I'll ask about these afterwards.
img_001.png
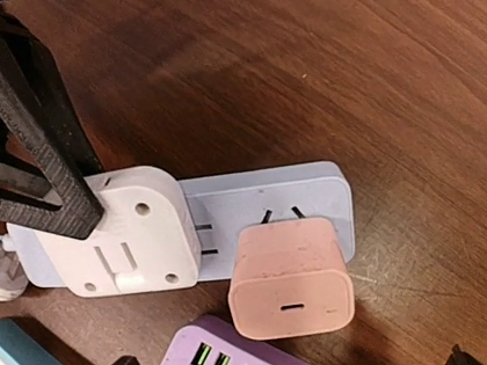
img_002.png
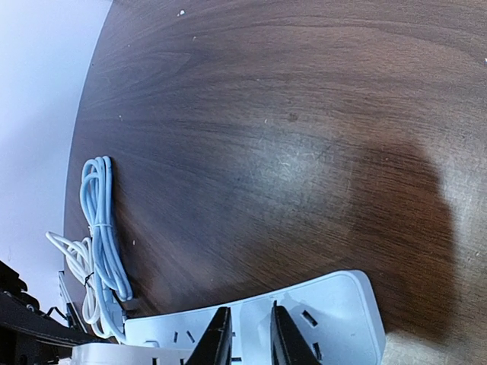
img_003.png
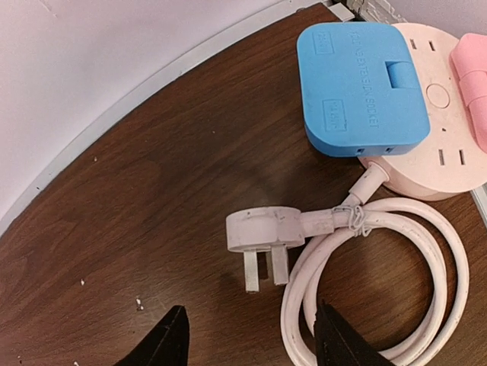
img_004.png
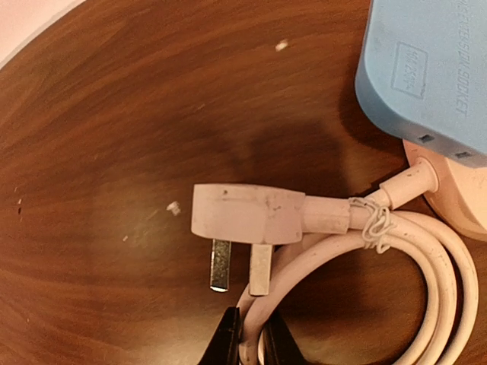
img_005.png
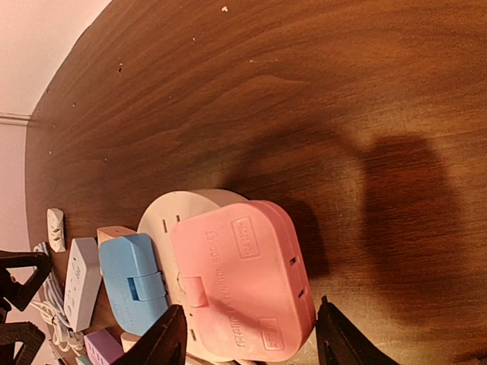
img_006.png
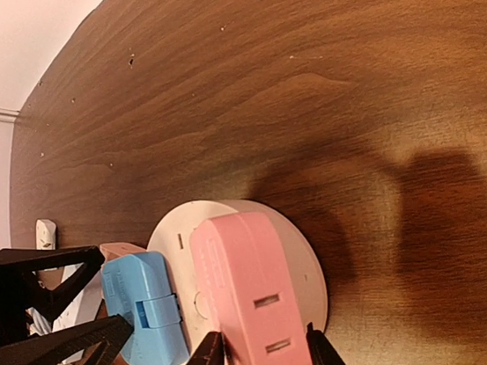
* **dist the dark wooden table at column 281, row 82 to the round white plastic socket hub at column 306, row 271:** 9.4 cm
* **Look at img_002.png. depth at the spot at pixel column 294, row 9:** 13.6 cm
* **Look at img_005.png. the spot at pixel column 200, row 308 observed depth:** 10.0 cm
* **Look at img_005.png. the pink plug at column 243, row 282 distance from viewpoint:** 8.9 cm
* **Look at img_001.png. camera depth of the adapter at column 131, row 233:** 15.0 cm
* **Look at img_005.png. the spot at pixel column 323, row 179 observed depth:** 12.0 cm
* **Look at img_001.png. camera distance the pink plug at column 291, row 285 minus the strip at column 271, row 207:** -3.4 cm
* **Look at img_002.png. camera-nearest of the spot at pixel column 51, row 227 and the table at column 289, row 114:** the table at column 289, row 114
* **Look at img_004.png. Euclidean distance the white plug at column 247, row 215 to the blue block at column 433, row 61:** 7.3 cm
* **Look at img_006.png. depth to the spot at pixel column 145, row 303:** 13.4 cm
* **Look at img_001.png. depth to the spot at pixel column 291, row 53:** 21.9 cm
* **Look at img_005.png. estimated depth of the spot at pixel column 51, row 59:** 37.8 cm
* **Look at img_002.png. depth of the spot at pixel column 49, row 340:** 8.5 cm
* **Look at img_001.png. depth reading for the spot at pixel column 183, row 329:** 17.0 cm
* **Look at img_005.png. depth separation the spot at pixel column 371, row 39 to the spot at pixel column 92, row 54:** 17.6 cm
